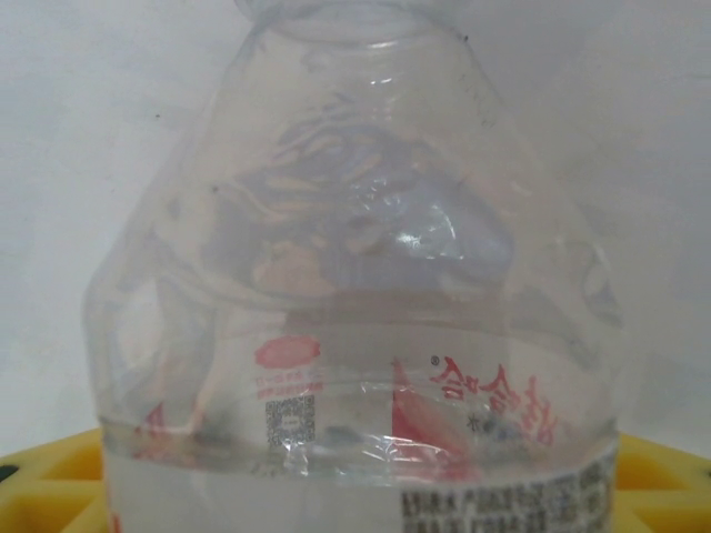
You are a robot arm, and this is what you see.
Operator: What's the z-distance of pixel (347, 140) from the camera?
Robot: It's about 105 millimetres away.
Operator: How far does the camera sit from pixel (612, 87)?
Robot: Around 100 millimetres.
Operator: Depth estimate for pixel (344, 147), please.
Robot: That's 106 millimetres.
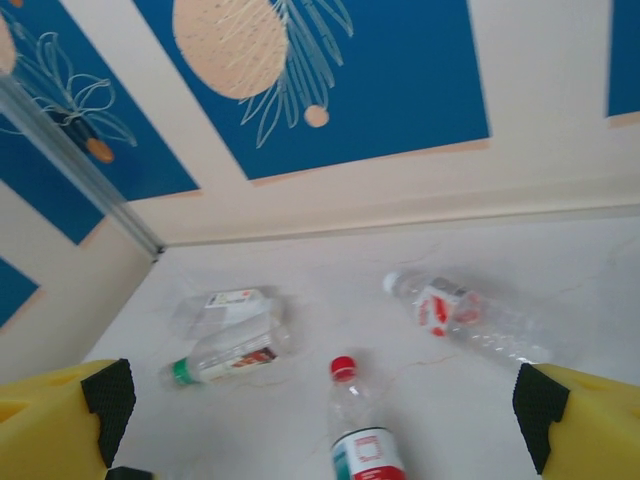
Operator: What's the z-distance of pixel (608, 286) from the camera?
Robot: It's about 442 millimetres away.
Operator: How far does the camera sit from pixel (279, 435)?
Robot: Around 480 millimetres.
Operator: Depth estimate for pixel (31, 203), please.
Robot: That's 775 millimetres.
